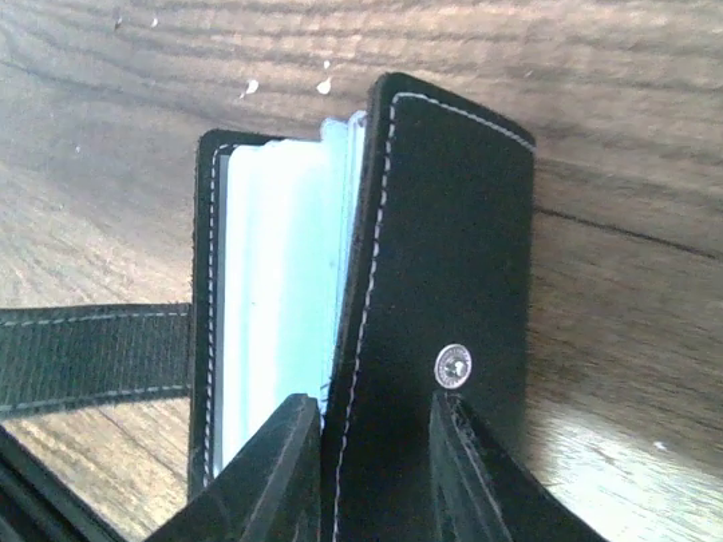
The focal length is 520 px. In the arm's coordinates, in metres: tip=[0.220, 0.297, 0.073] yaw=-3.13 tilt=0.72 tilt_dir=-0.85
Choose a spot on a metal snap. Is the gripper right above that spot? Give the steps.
Metal snap: at (450, 366)
Where the gripper would land: (375, 426)
Offset right in the picture ≈ 0.007 m
Offset up in the picture ≈ 0.010 m
Picture right, in the arm's axes = (cos(yaw), sin(yaw)) = (cos(-3.13), sin(-3.13)) = (-1.000, -0.012)
Picture up, in the arm's axes = (-sin(yaw), cos(yaw)) = (0.012, -1.000)
Move = offset right × picture right + offset up × picture up = 0.007 × (-1.000, -0.012) + 0.010 × (0.012, -1.000) = (-0.007, -0.010) m
Goal = tip + move = (0.220, 0.297) + (-0.007, -0.010) = (0.213, 0.287) m
Distance to move = √((-0.007)² + (-0.010)²) = 0.012 m
Lined up (within 0.02 m)? 0.012 < 0.02, so yes
